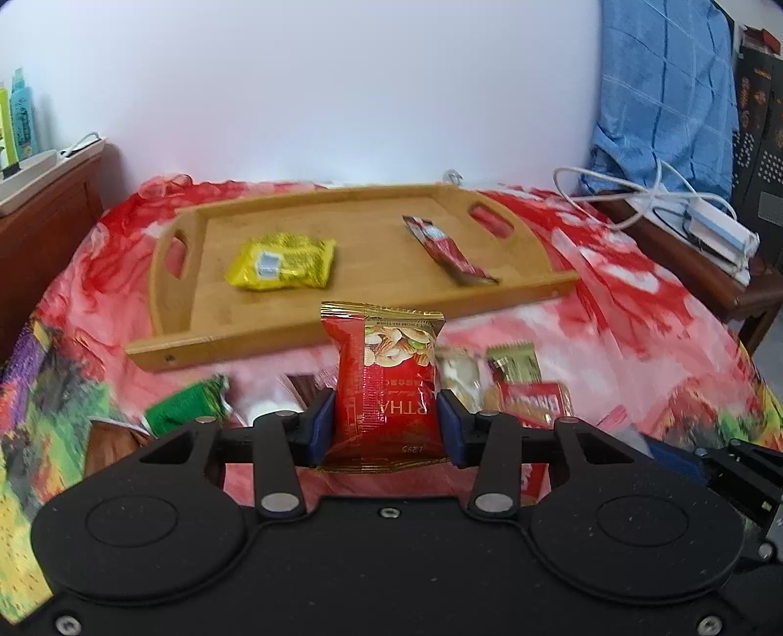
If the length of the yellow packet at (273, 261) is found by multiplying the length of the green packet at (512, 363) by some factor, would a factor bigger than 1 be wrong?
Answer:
no
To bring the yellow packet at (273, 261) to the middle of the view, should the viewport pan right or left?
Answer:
left
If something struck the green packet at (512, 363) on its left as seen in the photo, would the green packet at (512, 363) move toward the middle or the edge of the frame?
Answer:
the edge
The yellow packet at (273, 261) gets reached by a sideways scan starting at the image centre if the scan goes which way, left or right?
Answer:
left
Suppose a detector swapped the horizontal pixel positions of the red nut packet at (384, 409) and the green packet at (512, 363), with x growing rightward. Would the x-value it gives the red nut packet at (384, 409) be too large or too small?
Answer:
too large
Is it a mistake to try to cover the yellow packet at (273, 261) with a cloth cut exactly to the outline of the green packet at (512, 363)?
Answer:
yes
